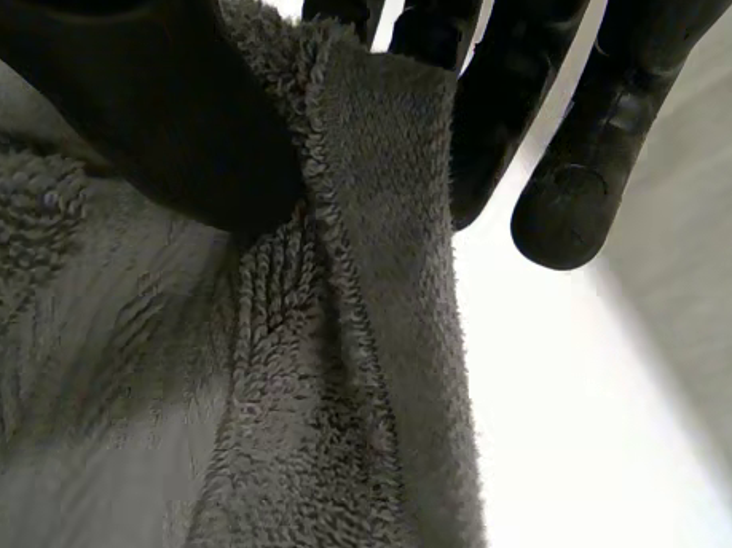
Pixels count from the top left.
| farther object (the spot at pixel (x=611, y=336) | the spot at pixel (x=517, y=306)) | the spot at pixel (x=611, y=336) |
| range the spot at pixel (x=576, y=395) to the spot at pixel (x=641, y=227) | 19.3 centimetres |
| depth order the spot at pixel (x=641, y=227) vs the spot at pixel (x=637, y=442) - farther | the spot at pixel (x=641, y=227) |
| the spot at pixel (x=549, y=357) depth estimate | 42.3 centimetres |
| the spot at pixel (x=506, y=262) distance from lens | 44.3 centimetres |
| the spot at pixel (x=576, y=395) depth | 42.2 centimetres |
